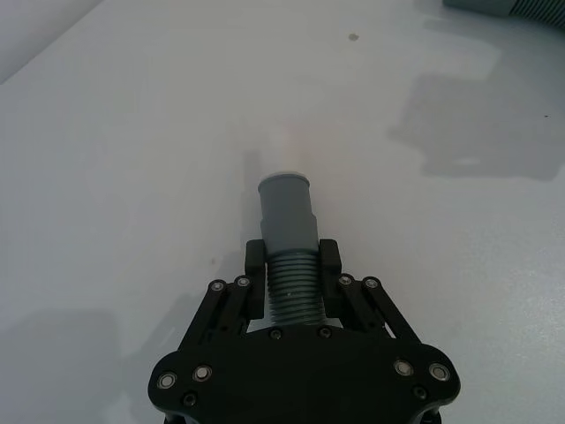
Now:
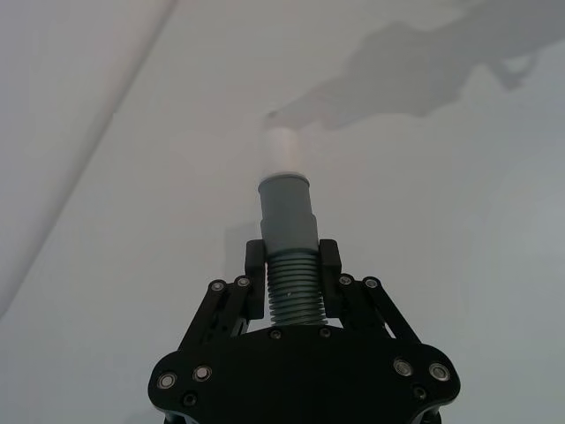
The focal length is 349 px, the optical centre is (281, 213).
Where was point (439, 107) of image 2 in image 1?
out of view
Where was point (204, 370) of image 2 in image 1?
on the gripper
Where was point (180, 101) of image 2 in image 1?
out of view
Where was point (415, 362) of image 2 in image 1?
on the gripper
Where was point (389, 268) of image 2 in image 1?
[468, 285]
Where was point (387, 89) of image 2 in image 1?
[522, 63]
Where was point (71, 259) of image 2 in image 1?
[41, 121]
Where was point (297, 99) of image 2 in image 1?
[404, 34]
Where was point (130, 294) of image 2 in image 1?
[106, 195]
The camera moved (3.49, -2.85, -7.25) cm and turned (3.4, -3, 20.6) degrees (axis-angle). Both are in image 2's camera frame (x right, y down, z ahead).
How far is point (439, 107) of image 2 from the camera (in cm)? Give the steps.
Match in image 1: out of view, so can't triangulate
Depth by eye ≈ 27.1 cm
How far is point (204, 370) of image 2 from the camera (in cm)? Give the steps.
Match in image 1: it moves with the camera, so can't triangulate
Depth by eye ≈ 9.5 cm
